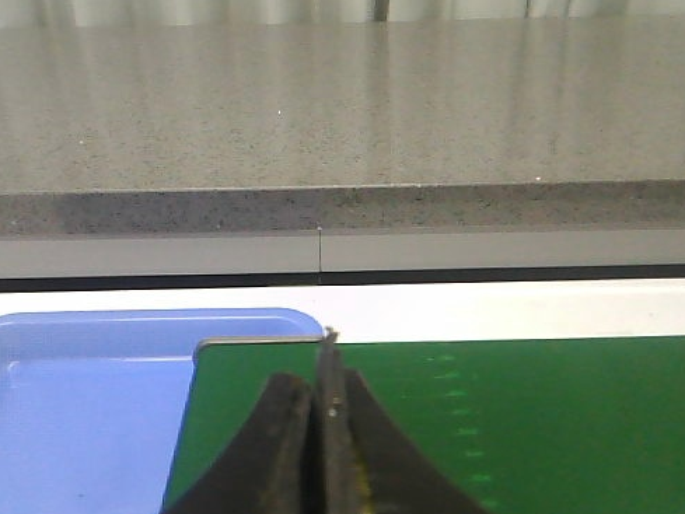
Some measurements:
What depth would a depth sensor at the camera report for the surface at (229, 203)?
Approximately 56.5 cm.
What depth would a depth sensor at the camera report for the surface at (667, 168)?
Approximately 58.5 cm.
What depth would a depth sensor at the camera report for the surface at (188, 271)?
Approximately 59.9 cm.
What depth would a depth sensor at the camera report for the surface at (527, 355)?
Approximately 41.3 cm.
